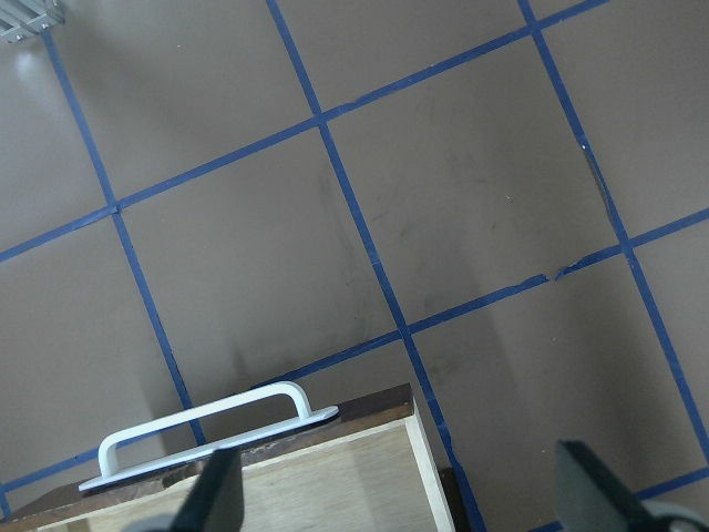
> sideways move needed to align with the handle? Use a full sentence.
I need to move sideways to line up with the handle, and the move is 70 millimeters left.
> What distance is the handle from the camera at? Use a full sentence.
The distance from the camera to the handle comes out to 383 millimeters.
